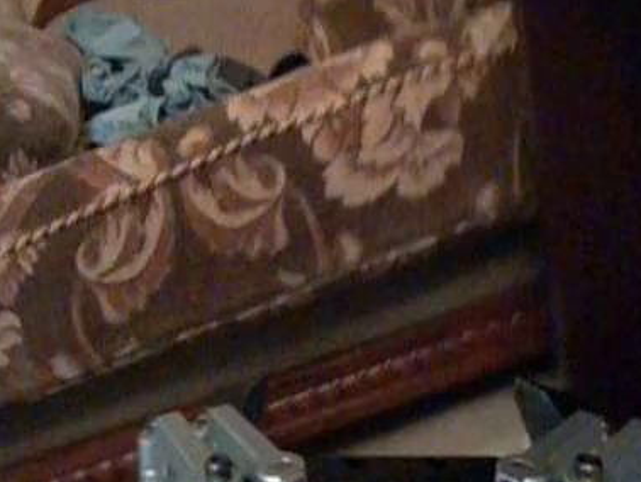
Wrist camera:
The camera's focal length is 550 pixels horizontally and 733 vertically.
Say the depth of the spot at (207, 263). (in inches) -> around 28.4 inches
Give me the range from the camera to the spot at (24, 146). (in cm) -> around 93.2 centimetres
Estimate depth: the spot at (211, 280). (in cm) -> around 72.3 centimetres
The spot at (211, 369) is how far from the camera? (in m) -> around 0.846 metres
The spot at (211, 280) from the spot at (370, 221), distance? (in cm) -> around 21.3 centimetres
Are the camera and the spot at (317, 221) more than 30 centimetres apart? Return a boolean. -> true
